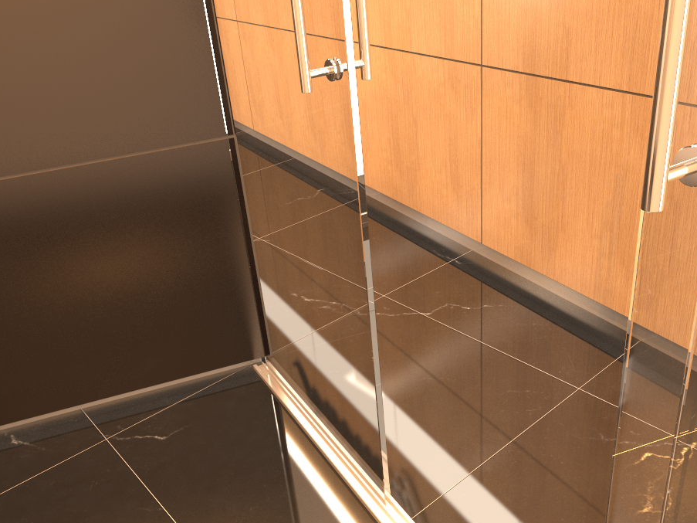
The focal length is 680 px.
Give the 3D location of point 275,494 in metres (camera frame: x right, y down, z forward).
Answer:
(-0.22, 0.71, 2.08)

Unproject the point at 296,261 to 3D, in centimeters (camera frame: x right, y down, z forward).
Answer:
(-15, 0, 203)

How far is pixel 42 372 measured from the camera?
2384 millimetres

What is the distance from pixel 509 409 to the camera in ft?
7.69

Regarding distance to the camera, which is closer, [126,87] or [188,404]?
[126,87]

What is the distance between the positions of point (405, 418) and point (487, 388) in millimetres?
331

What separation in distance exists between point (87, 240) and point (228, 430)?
80cm

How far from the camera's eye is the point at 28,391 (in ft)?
7.86

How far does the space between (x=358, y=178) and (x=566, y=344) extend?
1.47 meters

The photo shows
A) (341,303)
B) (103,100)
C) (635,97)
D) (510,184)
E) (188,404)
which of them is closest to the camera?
(341,303)

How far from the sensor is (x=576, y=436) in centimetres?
219

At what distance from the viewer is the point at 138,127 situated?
216 cm

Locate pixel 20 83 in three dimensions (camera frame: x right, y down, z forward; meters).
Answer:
(-0.97, -0.52, 2.00)

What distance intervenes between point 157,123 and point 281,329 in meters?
0.79

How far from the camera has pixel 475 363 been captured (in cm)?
259

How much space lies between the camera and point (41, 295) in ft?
7.46

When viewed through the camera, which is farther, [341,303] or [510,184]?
[510,184]

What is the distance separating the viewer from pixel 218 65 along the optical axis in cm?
212

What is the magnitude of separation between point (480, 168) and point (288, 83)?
5.21ft

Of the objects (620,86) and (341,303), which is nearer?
(341,303)

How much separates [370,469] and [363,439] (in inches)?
4.0

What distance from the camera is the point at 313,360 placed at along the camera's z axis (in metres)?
2.16

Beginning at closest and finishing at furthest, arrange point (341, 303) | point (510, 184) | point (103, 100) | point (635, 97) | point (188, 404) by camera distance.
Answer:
point (341, 303), point (103, 100), point (635, 97), point (188, 404), point (510, 184)
